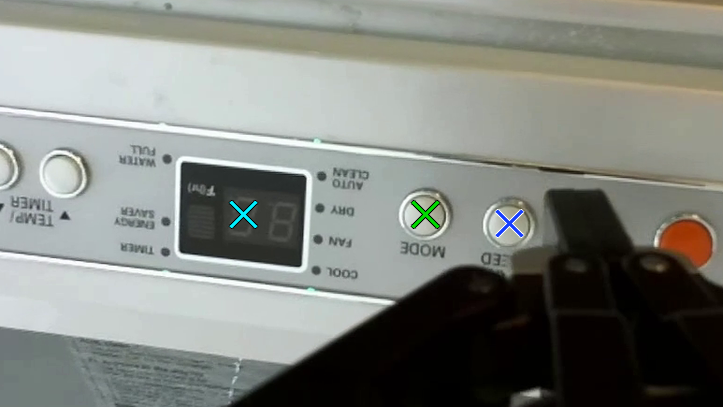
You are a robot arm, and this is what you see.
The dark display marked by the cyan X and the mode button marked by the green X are 2 inches apart.
